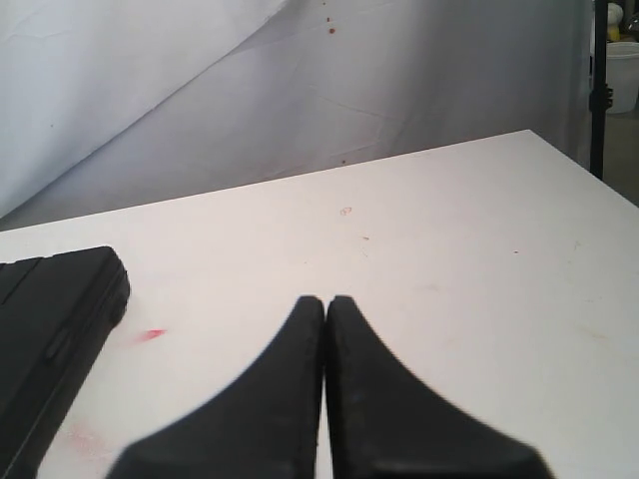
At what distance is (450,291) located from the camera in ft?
1.459

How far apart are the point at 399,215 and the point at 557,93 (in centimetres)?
58.8

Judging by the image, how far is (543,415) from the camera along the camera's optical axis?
0.327 m

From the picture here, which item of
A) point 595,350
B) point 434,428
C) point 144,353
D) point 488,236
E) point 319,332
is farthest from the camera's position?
point 488,236

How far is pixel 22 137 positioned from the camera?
0.935 meters

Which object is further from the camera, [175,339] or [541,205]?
[541,205]

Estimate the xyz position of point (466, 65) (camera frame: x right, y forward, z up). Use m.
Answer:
(0.281, 0.939, 0.292)

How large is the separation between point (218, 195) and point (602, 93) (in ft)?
2.338

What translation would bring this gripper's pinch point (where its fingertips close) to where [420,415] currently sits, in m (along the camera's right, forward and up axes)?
(0.012, -0.054, 0.007)

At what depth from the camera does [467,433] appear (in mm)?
61

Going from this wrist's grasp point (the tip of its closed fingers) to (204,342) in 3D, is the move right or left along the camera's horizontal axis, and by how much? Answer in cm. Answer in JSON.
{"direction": "left", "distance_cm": 10.4}

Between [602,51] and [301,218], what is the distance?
2.116ft

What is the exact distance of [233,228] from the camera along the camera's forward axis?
2.014ft

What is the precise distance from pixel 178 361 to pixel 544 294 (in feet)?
1.045

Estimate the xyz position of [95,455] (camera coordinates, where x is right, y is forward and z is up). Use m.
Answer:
(-0.160, 0.357, -0.170)

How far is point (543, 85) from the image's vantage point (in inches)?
37.70

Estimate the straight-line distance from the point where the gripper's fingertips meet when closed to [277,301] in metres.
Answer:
0.358

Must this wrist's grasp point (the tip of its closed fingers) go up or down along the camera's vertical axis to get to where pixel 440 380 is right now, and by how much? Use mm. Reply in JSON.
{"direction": "down", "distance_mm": 85}

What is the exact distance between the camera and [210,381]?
0.400 meters

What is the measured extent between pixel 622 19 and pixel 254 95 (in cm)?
292.5

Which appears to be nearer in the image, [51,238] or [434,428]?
[434,428]

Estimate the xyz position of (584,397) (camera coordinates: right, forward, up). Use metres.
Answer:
(0.178, 0.333, -0.120)

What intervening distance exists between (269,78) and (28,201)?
55.5 cm

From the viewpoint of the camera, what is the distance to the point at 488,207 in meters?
0.557

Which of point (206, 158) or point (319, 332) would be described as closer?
point (319, 332)

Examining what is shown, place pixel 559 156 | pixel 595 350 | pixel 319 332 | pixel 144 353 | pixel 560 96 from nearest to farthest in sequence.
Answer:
pixel 319 332
pixel 595 350
pixel 144 353
pixel 559 156
pixel 560 96

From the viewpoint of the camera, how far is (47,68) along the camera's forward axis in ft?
2.884
